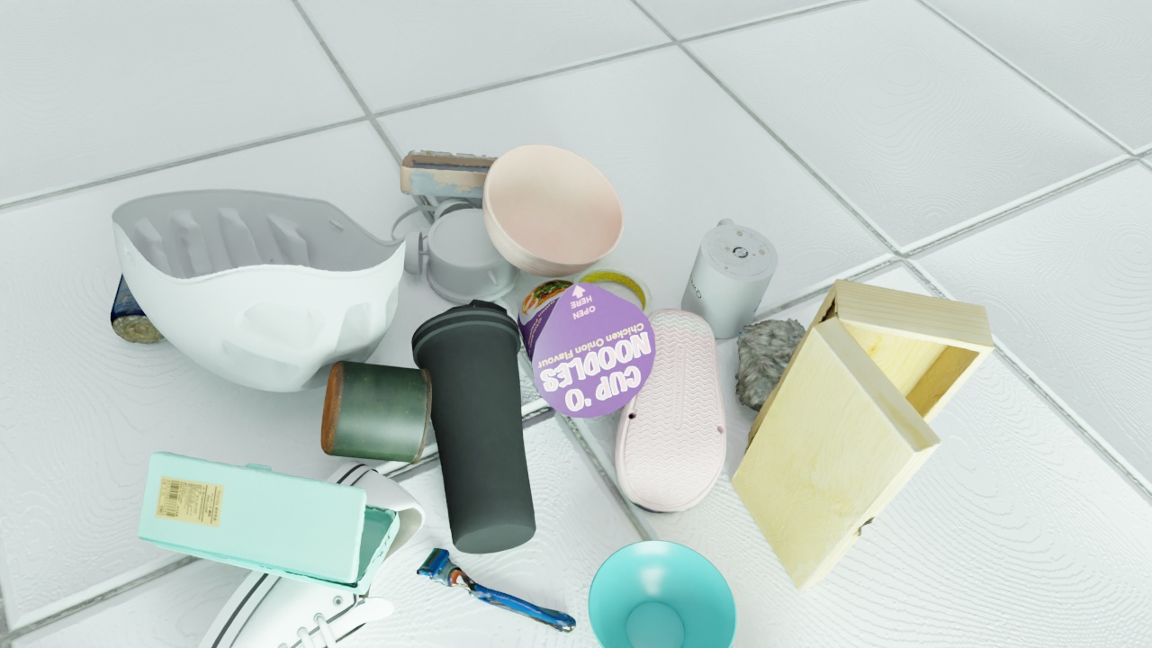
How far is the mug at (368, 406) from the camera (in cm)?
73.1
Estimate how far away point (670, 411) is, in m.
0.793
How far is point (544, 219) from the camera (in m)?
0.833
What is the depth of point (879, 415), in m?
0.638
